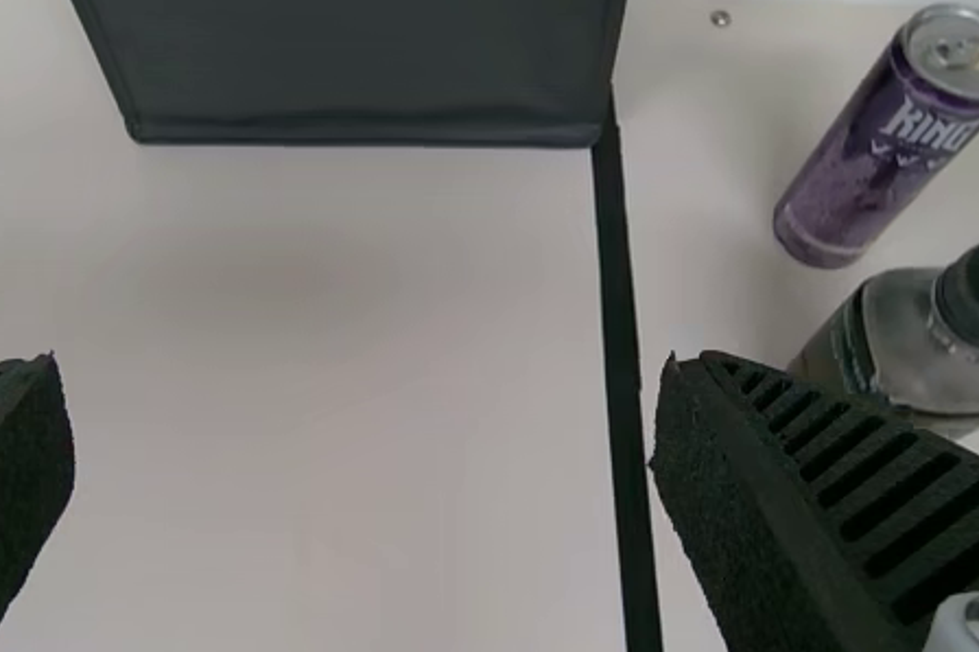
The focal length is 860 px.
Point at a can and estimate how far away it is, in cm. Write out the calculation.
Pixel: (894, 138)
Edge pixels: (852, 95), (937, 174)
Size in pixels = √((937 − 852)² + (174 − 95)²) = 116 px
Physical size ≈ 5.6 cm
Depth = focal length × physical size ÷ size in pixels = 860 × 5.6 ÷ 116 = 41.5 cm
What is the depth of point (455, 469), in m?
0.45
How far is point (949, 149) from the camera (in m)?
0.40
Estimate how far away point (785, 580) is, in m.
0.08
